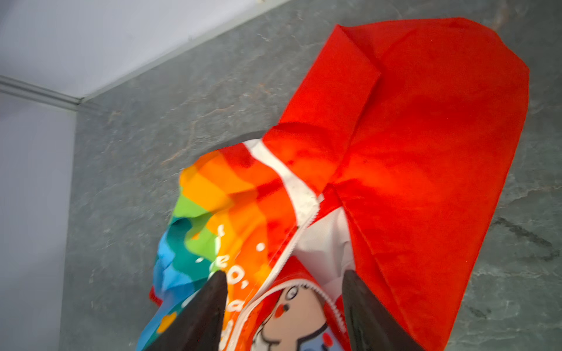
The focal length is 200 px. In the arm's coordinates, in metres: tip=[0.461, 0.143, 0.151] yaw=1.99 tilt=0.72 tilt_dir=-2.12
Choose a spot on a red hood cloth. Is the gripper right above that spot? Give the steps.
Red hood cloth: pixel (393, 139)
Spot straight below the gripper: (337, 230)
Error right in the image: about 0.058 m
Error up in the image: about 0.089 m
Image right, in the arm's axes = (cos(yaw), sin(yaw)) = (cos(1.99), sin(1.99)) = (-0.407, 0.913)
Image up, in the arm's axes = (-sin(yaw), cos(yaw)) = (-0.913, -0.407)
Move = error right * image right + error up * image up = 0.058 * (-0.407, 0.913) + 0.089 * (-0.913, -0.407) = (-0.105, 0.017) m
Target = tip + move = (0.461, 0.143) + (-0.105, 0.017) = (0.356, 0.160) m
Distance to move = sqrt((-0.105)^2 + 0.017^2) = 0.106 m
Lined up (within 0.02 m)? 0.106 >= 0.02, so no
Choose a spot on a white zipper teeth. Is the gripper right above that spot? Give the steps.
White zipper teeth: pixel (287, 251)
Spot straight below the gripper: (337, 230)
Error right in the image: about -0.048 m
Error up in the image: about -0.019 m
Image right, in the arm's axes = (cos(yaw), sin(yaw)) = (cos(1.99), sin(1.99)) = (-0.407, 0.913)
Image up, in the arm's axes = (-sin(yaw), cos(yaw)) = (-0.913, -0.407)
Move = error right * image right + error up * image up = -0.048 * (-0.407, 0.913) + (-0.019) * (-0.913, -0.407) = (0.037, -0.036) m
Target = tip + move = (0.461, 0.143) + (0.037, -0.036) = (0.498, 0.107) m
Distance to move = sqrt(0.037^2 + (-0.036)^2) = 0.052 m
Lined up (within 0.02 m)? 0.052 >= 0.02, so no
